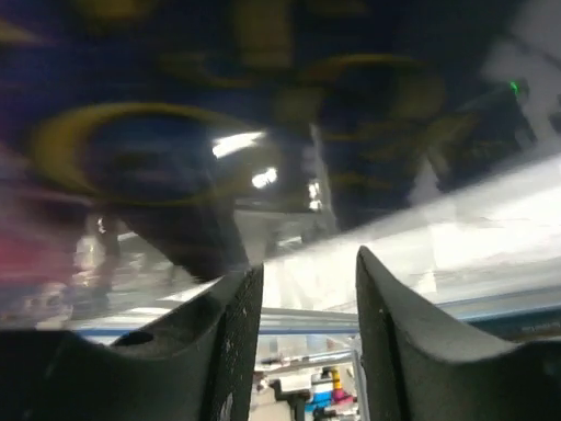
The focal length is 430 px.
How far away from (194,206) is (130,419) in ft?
0.18

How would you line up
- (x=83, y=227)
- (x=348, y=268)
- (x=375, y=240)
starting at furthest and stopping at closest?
(x=348, y=268) → (x=375, y=240) → (x=83, y=227)

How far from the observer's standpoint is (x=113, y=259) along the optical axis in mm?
124

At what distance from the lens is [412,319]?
84 mm

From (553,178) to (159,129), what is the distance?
10.7 cm

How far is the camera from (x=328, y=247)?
0.15 metres

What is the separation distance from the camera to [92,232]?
10.5 cm

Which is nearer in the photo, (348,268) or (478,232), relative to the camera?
(478,232)

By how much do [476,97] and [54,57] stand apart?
2.56 inches

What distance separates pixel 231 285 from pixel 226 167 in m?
0.04

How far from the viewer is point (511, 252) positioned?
20.4cm

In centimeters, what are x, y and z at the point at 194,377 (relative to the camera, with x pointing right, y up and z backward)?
(-1.3, -2.5, -6.5)

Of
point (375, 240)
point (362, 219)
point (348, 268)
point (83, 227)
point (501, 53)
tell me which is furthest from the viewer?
point (348, 268)

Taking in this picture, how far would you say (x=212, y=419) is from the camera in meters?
0.08

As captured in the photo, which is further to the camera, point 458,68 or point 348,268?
point 348,268

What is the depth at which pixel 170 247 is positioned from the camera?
0.402 ft

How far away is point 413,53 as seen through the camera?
0.06 metres

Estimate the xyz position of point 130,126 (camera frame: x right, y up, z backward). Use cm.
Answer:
(-2.3, 1.3, -6.8)

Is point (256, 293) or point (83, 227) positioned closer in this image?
point (83, 227)

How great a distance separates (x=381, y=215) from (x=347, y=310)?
21.4cm

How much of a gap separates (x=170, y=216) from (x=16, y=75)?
2.00 inches

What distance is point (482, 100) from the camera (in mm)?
74

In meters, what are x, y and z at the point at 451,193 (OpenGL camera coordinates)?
(0.048, 0.005, -0.117)
